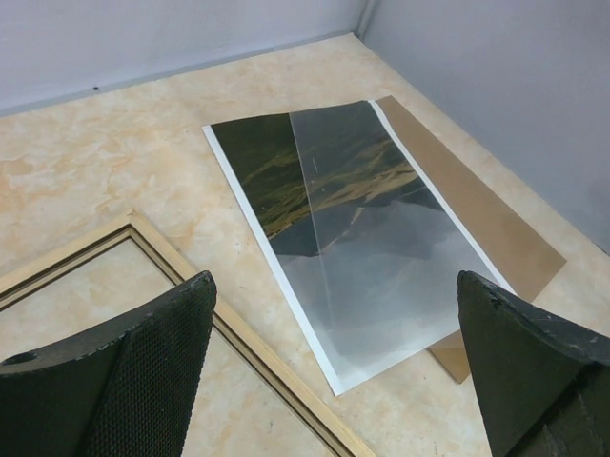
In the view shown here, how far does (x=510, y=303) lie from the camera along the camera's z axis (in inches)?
4.14

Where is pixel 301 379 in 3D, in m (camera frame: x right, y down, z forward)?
(-0.003, 0.146, 0.397)

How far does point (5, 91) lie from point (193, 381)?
56.2 cm

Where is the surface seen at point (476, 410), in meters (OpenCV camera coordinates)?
(0.188, 0.201, 0.437)

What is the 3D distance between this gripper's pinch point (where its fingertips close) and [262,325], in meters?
0.308

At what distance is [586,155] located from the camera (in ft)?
2.168

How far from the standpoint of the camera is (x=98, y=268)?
0.434 m

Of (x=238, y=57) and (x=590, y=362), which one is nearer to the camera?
(x=590, y=362)

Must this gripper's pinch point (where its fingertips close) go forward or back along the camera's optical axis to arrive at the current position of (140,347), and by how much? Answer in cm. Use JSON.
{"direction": "back", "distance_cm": 5.4}

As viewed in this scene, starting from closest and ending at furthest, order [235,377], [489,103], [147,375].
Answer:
[147,375] < [235,377] < [489,103]

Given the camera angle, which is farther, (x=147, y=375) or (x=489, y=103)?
(x=489, y=103)

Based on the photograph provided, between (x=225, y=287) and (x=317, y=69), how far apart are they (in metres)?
0.458

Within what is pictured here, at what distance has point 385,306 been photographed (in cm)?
48.5

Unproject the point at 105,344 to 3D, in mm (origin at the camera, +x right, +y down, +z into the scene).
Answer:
(-39, 23, 84)

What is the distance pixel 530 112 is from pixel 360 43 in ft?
1.170

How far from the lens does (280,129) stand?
617 millimetres

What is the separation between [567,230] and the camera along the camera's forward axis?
649mm

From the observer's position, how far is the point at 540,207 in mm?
666

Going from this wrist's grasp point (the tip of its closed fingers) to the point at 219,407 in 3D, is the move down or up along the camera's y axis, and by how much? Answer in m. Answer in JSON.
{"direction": "down", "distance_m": 0.146}

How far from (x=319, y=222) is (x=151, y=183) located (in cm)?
21.0

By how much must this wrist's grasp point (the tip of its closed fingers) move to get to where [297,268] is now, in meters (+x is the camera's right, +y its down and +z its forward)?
(-0.019, 0.027, 0.339)

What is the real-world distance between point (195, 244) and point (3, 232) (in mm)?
185

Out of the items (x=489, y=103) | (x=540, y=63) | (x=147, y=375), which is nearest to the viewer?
(x=147, y=375)

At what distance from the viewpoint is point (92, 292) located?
1.376 ft

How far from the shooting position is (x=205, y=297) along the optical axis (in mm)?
138

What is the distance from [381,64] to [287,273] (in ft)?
1.715

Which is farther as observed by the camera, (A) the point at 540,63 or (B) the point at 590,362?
(A) the point at 540,63
